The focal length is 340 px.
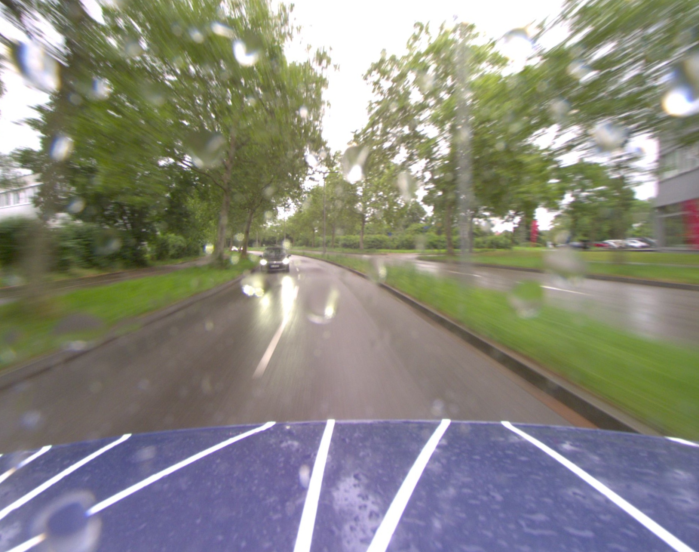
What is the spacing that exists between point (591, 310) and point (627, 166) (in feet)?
30.3

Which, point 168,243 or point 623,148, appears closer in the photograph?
point 623,148

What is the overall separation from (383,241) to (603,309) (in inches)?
2635

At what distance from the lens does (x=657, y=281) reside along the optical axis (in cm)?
1138

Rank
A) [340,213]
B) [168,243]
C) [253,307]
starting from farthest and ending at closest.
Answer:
[340,213]
[168,243]
[253,307]

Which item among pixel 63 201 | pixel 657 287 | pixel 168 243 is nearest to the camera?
pixel 657 287

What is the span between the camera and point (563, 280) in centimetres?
1469

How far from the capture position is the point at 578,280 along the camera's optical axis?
13958 millimetres

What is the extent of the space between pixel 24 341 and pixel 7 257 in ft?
37.6

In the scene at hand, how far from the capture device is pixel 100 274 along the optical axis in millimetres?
18323

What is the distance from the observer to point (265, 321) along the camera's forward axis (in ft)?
26.1

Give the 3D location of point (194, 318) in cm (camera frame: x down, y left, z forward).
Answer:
(105, 386, 831)

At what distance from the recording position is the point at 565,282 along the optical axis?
1404 cm

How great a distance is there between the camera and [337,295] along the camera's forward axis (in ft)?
39.0

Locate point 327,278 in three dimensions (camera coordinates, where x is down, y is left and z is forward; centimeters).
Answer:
(10, 116, 1664)

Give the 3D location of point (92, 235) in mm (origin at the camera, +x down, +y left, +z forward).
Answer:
(-2305, 14754, 18590)

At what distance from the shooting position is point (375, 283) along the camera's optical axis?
45.4 feet

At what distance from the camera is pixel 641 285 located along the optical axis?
11.5 metres

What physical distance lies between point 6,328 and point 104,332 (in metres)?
1.48

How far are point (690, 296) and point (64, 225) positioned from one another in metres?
45.0

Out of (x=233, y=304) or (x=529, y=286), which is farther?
(x=529, y=286)

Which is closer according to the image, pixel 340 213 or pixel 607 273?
pixel 607 273

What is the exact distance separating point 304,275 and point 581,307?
43.4ft
